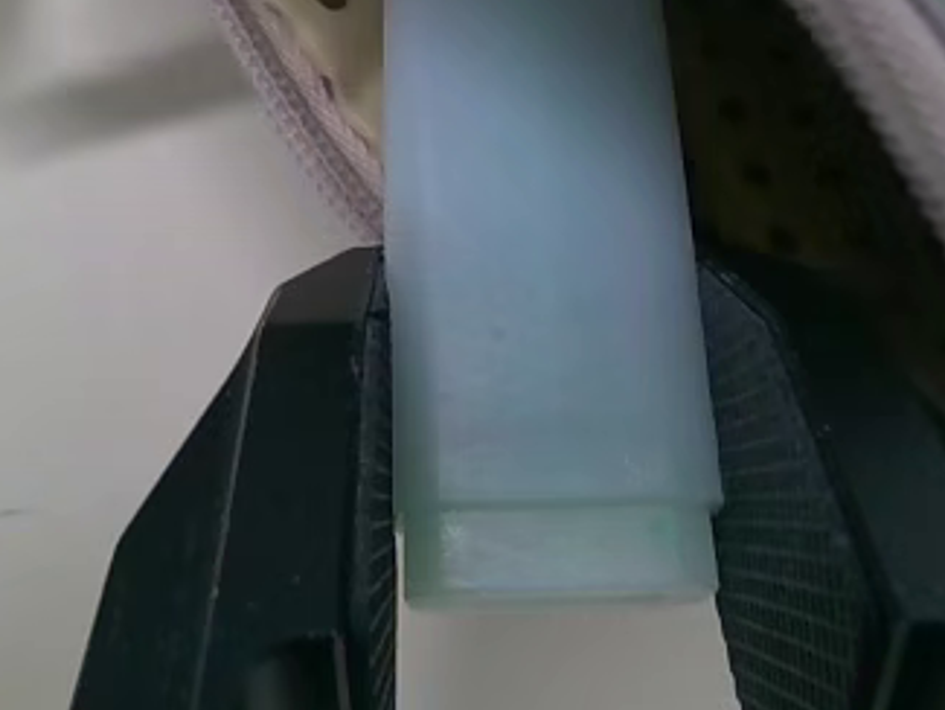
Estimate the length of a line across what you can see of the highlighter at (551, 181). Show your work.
True size ≈ 2.2 cm
Edges: (385, 189), (684, 176)
Size in pixels = √((684 − 385)² + (189 − 176)²) = 299 px
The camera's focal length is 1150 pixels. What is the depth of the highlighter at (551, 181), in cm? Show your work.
Distance = focal length × true size ÷ size in pixels = 1150 × 2.2 ÷ 299 = 8.5 cm
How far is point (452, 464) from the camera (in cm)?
7.8
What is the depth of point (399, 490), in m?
0.078
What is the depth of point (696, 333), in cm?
8.2
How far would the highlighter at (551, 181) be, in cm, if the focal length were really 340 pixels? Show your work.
Distance = focal length × true size ÷ size in pixels = 340 × 2.2 ÷ 299 = 2.5 cm
